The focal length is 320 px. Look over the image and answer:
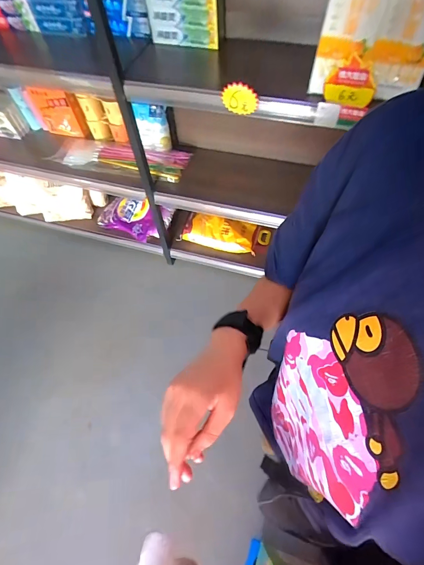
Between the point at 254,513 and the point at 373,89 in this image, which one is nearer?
the point at 373,89

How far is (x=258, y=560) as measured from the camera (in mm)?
933

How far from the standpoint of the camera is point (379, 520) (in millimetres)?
209

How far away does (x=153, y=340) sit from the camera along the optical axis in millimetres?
1527

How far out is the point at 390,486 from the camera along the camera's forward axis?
8.05 inches

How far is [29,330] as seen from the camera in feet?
4.664

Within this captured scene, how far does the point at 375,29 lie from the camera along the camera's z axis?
0.716 m

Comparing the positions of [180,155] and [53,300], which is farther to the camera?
[53,300]

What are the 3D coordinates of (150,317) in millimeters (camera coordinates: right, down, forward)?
(-300, 172, 1542)

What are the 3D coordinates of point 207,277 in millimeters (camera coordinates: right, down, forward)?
(-21, -26, 1549)

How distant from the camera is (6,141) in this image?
1510 millimetres

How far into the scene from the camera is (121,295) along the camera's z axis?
59.91 inches

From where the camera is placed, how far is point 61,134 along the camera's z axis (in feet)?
4.828

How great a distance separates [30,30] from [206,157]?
73.6 cm

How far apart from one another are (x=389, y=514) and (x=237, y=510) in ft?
3.667

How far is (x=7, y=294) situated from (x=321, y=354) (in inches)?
60.26

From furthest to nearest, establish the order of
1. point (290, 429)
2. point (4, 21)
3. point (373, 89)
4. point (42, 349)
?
point (42, 349), point (4, 21), point (373, 89), point (290, 429)

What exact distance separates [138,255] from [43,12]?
94.3cm

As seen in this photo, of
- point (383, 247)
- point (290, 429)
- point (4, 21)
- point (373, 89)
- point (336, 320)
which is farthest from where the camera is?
point (4, 21)

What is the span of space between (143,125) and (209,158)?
28.3cm

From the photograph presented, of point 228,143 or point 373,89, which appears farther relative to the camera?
point 228,143

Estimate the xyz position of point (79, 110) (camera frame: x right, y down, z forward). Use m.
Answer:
(-0.548, -0.713, 1.311)

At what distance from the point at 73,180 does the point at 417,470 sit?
144.3 cm
